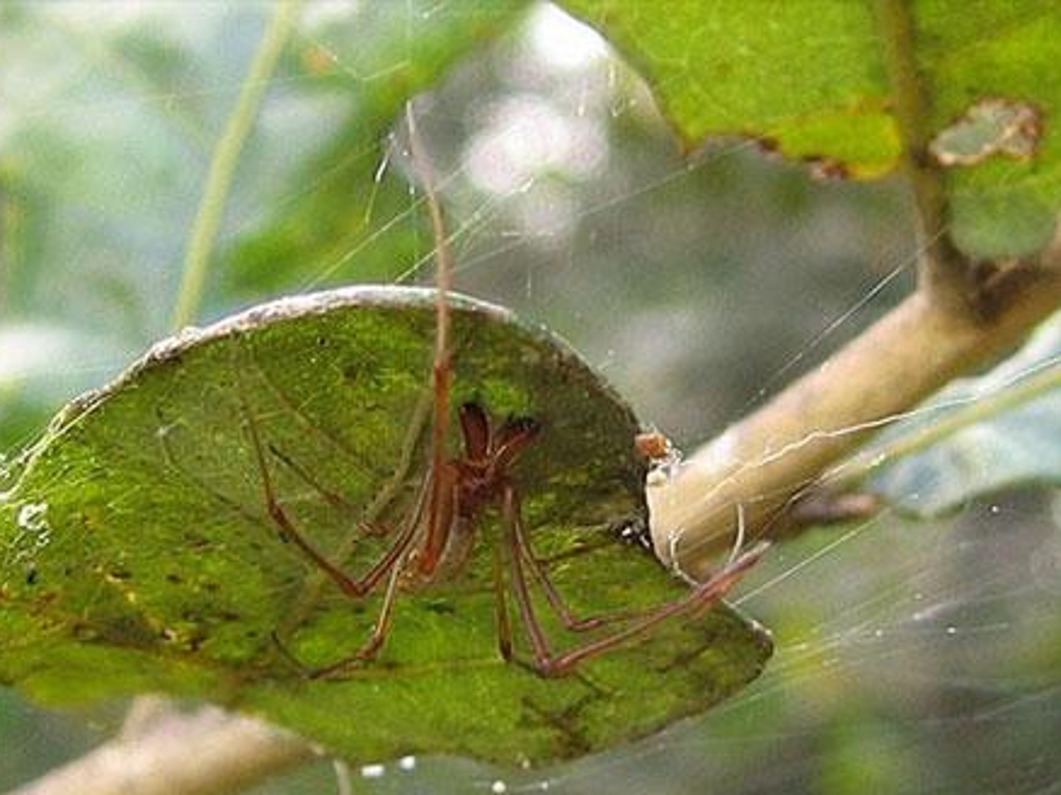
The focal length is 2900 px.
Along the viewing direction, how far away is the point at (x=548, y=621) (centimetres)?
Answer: 15.0
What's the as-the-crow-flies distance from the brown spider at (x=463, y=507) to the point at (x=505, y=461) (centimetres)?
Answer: 0.6
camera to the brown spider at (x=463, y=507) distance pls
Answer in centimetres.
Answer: 14.1
